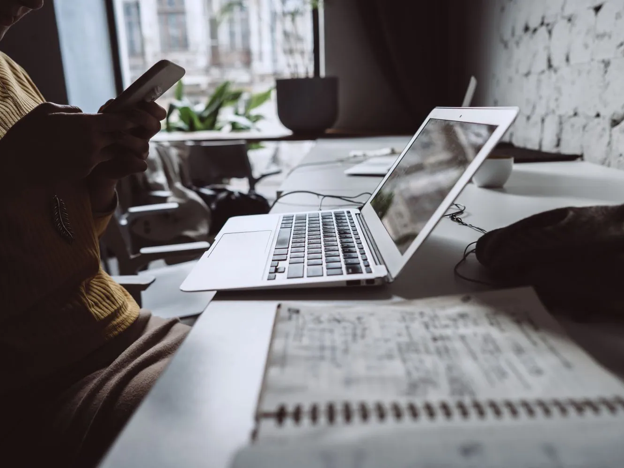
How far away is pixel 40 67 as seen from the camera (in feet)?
8.35

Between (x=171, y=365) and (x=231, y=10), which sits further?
(x=231, y=10)

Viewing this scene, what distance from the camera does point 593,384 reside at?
339mm

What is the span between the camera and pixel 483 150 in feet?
1.77

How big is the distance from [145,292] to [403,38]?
90.9 inches

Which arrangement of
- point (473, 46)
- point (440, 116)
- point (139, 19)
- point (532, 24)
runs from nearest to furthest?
point (440, 116) → point (532, 24) → point (473, 46) → point (139, 19)

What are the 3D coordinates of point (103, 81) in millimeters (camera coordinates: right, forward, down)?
(-1295, 3025, -951)

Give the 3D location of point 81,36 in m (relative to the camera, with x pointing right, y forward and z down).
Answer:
(-1.32, 2.78, -1.13)

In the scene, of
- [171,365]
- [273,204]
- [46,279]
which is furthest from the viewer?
[273,204]

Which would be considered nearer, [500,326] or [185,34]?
[500,326]

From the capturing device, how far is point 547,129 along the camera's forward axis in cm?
172

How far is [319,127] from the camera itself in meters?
2.69

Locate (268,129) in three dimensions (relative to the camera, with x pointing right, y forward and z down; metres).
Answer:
(-0.32, 3.52, -0.76)

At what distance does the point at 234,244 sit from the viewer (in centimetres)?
74

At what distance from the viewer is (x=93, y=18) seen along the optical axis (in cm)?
293

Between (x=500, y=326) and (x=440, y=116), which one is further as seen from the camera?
(x=440, y=116)

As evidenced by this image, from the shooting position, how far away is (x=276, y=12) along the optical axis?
2.91m

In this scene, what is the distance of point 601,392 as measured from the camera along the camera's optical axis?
329 millimetres

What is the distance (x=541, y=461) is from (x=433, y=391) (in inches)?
3.2

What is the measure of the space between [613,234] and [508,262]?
0.35 feet

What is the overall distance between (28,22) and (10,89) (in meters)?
2.03

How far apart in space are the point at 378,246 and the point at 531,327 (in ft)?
0.90

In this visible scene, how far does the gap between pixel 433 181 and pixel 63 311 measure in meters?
0.56
